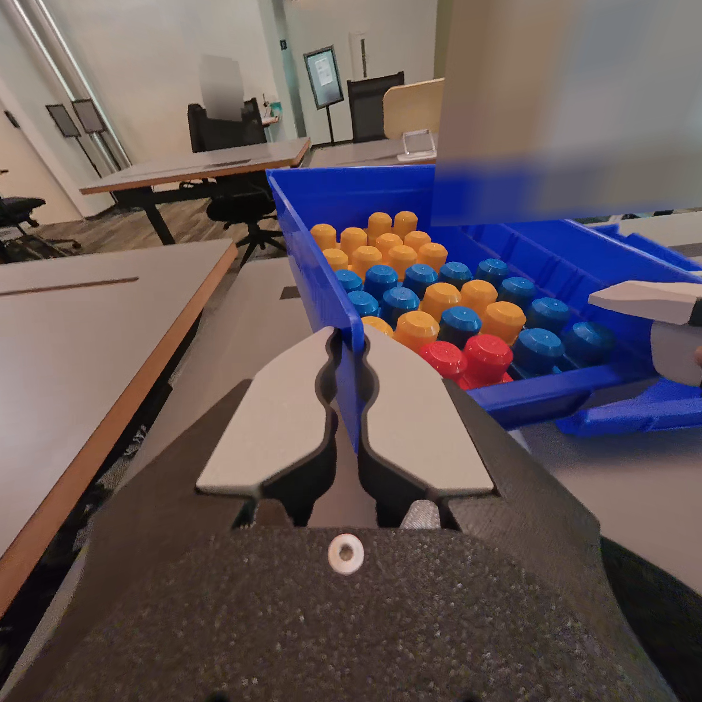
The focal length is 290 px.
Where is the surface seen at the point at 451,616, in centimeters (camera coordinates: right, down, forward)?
(1.5, 3.8, 4.3)

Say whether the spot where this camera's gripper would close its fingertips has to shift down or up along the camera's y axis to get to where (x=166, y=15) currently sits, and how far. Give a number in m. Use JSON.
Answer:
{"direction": "up", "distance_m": 3.627}

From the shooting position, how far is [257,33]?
3290 mm

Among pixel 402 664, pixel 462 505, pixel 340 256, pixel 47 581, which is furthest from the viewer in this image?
pixel 47 581

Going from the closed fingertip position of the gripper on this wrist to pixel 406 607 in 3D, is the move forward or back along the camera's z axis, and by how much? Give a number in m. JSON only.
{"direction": "back", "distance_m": 0.100}

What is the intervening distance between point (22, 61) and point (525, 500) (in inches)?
230.63

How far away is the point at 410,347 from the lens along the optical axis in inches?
7.08

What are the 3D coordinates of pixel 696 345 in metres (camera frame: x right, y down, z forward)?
(0.184, -0.003, 0.157)

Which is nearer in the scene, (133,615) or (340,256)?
(133,615)

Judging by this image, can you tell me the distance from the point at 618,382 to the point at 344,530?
185 millimetres

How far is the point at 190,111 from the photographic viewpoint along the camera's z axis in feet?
8.030

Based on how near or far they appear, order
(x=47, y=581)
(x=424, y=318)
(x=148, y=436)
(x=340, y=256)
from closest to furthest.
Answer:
(x=424, y=318), (x=340, y=256), (x=47, y=581), (x=148, y=436)

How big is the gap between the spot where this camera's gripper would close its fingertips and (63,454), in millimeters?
344

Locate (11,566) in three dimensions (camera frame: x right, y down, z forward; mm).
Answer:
(-271, 172, 235)

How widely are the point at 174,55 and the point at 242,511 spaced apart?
518.5cm

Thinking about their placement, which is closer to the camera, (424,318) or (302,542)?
(302,542)

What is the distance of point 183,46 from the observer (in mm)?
3346

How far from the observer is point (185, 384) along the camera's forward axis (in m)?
0.443

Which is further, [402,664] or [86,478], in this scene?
[86,478]

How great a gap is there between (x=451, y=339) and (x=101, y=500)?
15.84 inches

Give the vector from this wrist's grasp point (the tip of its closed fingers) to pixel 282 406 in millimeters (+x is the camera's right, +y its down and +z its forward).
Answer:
(-18, 25, -60)

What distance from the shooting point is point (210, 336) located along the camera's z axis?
526 mm

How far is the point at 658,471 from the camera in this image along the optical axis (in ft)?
0.921

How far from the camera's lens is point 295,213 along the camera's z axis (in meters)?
0.200

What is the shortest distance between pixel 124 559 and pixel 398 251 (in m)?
0.262

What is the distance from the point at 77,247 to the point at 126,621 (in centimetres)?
443.7

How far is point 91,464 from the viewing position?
1.009 ft
